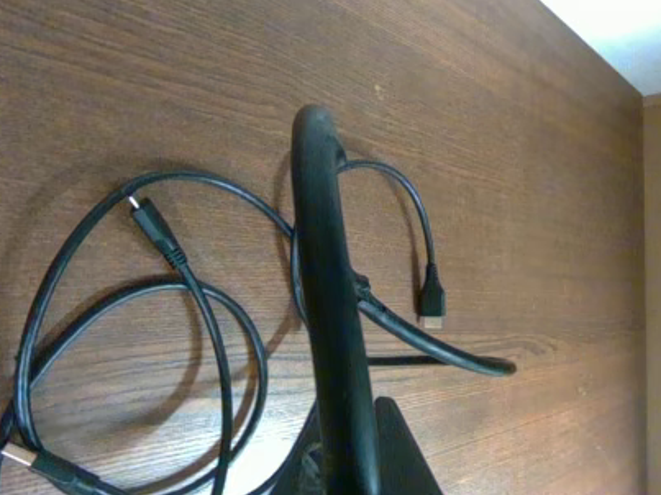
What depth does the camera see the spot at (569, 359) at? about 652 millimeters
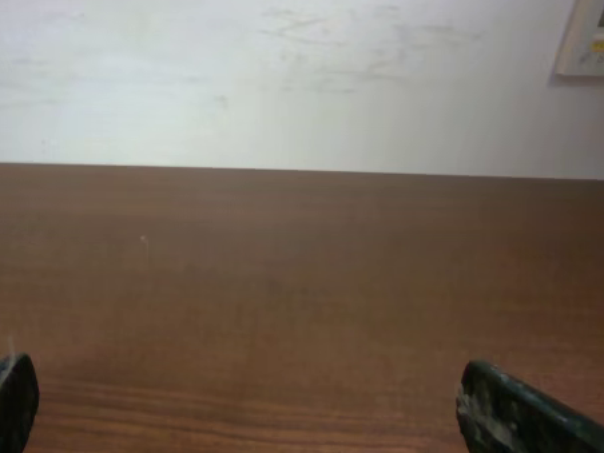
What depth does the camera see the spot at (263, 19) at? about 529 millimeters
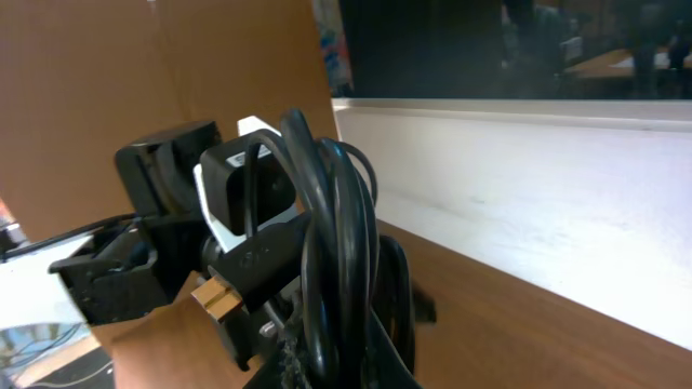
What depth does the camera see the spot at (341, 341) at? about 72 millimeters
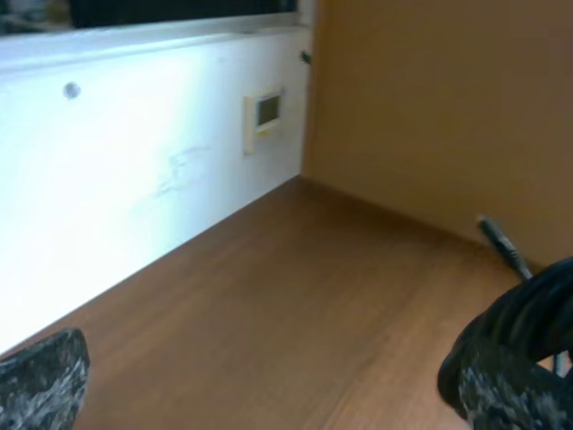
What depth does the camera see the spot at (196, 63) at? about 643 millimeters
